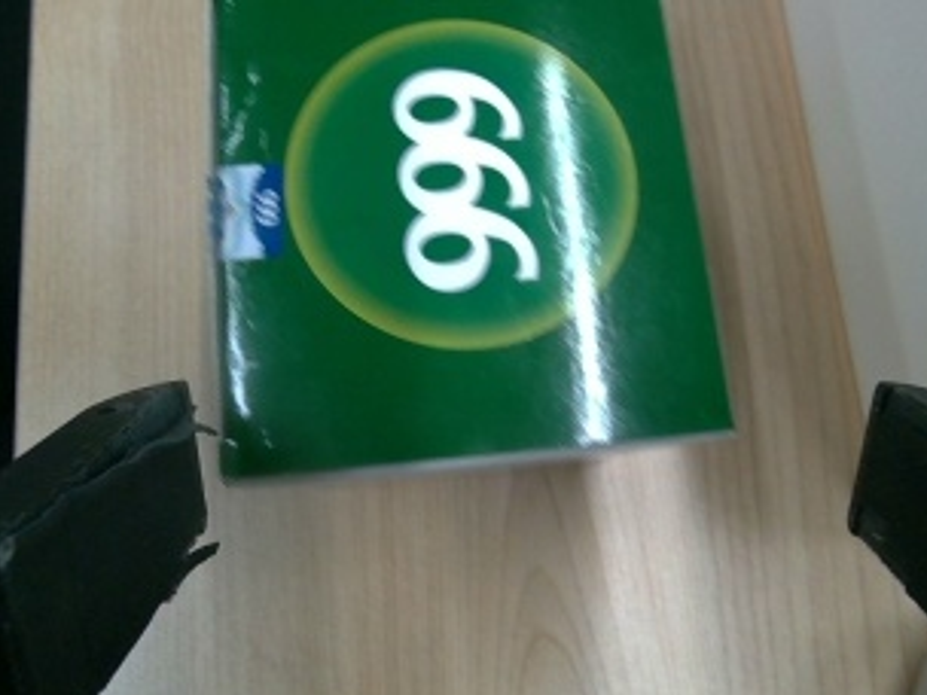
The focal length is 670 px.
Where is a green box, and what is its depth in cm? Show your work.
Position in the image: (465, 312)
Opposite edges: (218, 240), (696, 226)
Size in pixels = sqrt((696 - 218)^2 + (240 - 226)^2) = 478 px
Physical size: about 7.4 cm
Distance from the camera = focal length * physical size / size in pixels = 670 * 7.4 / 478 = 10.4 cm
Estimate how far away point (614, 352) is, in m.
0.099
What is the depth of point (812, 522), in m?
0.171
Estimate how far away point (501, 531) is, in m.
0.166
